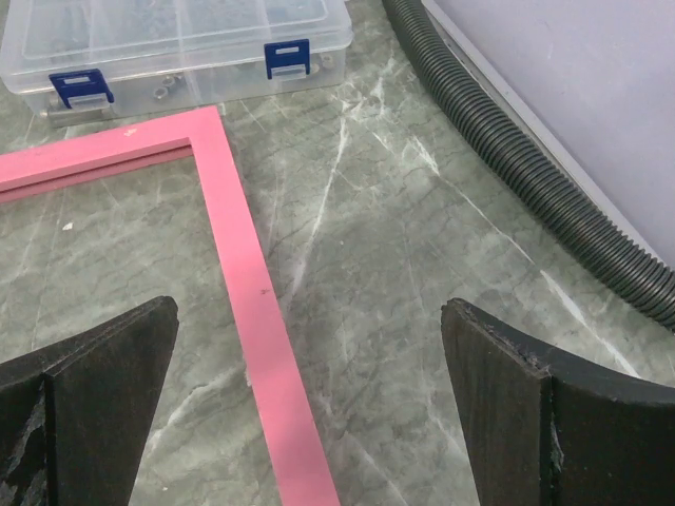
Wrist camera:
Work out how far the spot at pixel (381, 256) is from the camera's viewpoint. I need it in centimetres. Depth: 24.2 centimetres.
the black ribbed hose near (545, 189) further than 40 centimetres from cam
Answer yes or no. no
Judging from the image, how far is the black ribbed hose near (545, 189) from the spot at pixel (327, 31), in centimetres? The distance is about 15.5 centimetres.
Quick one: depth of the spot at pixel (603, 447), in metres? Around 0.064 metres.
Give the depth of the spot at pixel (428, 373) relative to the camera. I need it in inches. It's about 8.4 inches away.
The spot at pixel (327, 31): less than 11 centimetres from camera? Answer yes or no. no
